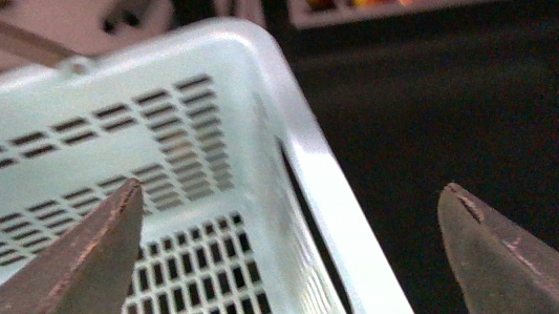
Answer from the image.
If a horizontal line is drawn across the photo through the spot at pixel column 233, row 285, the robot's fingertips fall above it.
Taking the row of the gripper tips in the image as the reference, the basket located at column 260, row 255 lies below it.
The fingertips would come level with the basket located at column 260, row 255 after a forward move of 18.4 centimeters.
